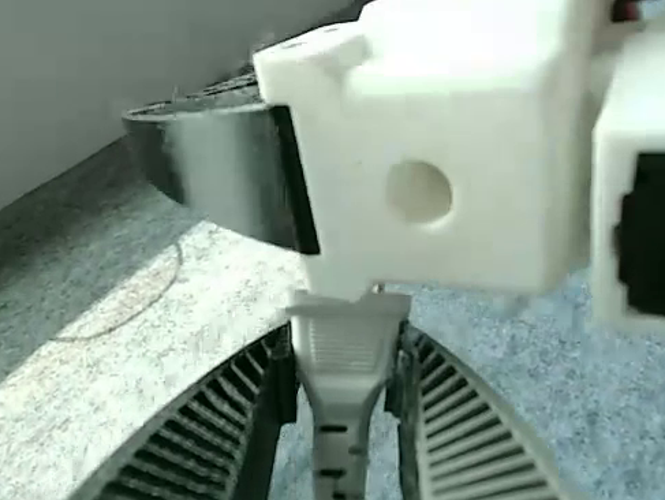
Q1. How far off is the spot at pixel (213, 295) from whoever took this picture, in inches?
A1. 13.1 inches

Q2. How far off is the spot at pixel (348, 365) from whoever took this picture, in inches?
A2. 4.8 inches

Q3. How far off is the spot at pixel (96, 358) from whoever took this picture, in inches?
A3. 12.3 inches

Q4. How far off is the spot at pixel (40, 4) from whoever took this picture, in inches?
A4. 17.5 inches

